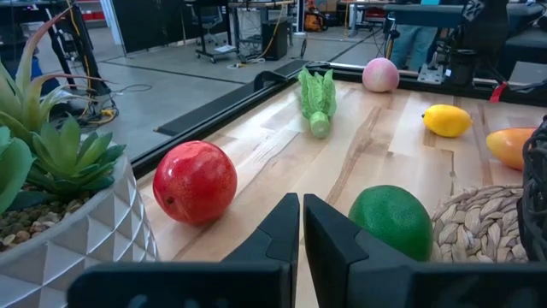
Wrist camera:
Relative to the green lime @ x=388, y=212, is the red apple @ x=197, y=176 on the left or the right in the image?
left
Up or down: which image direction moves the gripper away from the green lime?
up
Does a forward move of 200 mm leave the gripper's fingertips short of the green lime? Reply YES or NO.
NO.
